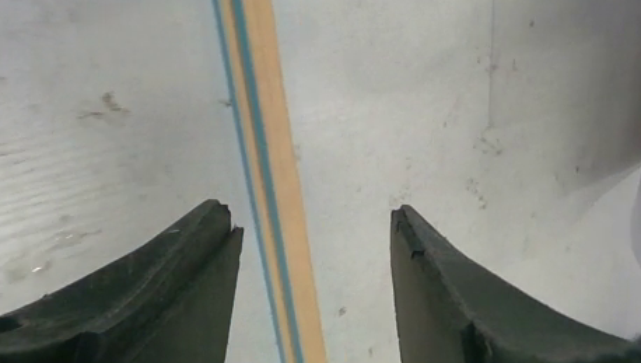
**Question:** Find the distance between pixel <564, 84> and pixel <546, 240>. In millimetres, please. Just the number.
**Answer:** 121

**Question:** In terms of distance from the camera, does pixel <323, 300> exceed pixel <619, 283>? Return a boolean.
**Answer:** false

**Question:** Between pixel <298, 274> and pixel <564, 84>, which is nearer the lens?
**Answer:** pixel <298, 274>

